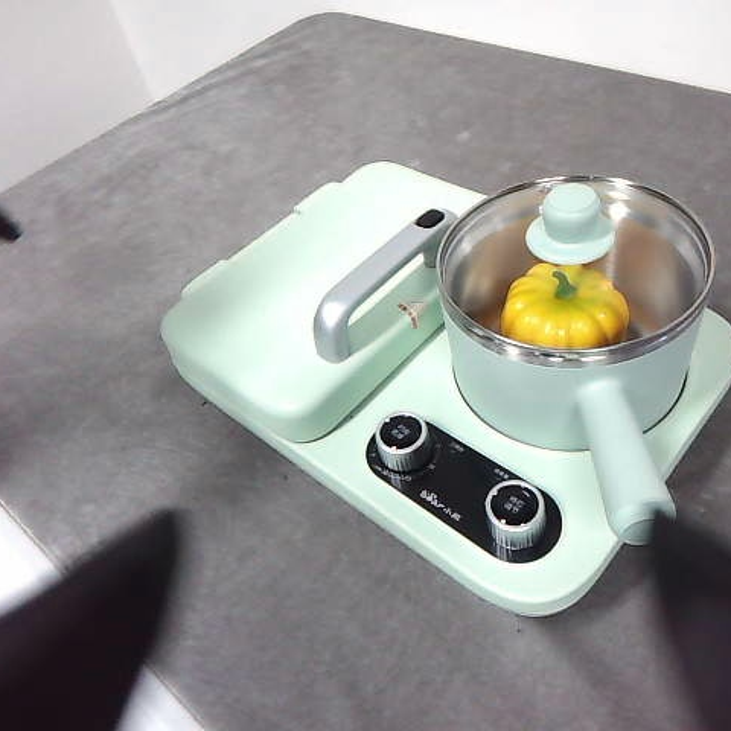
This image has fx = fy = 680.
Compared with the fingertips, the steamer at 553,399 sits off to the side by 3 inches to the right.
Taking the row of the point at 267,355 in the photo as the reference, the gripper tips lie below it.
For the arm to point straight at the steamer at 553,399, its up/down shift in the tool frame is 3 inches down.
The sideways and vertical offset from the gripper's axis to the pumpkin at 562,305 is 4 inches to the right and 2 inches down.
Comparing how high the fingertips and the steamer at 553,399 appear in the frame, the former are lower.
